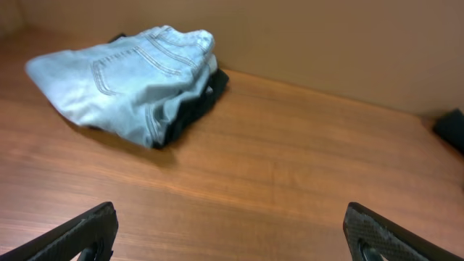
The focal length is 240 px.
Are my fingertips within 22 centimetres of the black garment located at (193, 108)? no
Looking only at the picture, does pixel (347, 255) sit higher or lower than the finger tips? lower
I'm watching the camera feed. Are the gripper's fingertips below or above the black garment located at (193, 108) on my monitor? below
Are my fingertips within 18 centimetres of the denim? no
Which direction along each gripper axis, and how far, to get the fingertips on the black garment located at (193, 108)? left by 7.1 centimetres, then down by 8.3 centimetres, then forward by 34.0 centimetres
